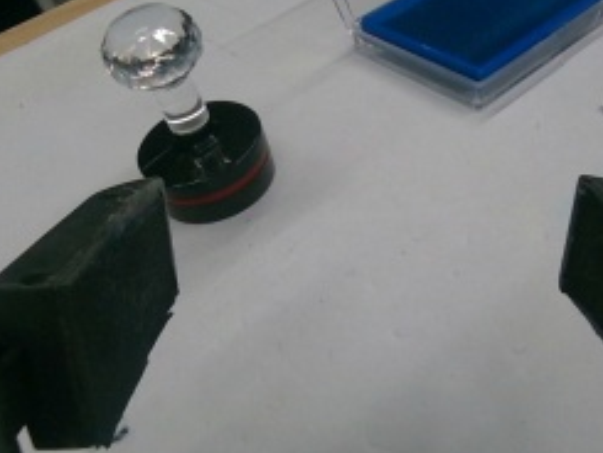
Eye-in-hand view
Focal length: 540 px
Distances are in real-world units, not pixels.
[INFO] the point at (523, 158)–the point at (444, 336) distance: 8.7 cm.
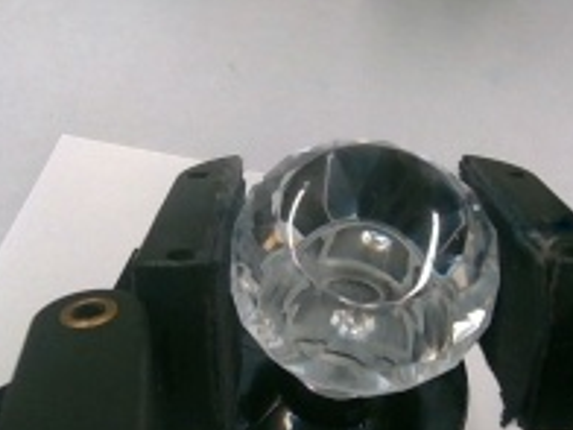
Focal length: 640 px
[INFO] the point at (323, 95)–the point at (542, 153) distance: 6.4 cm.
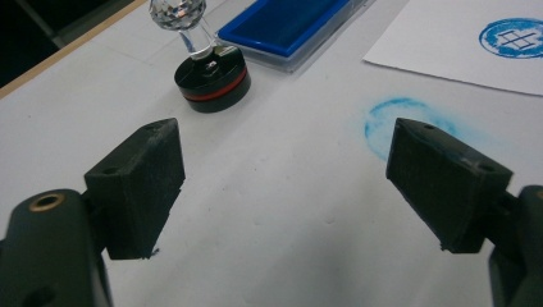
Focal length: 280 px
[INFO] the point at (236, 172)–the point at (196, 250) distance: 4.9 cm.
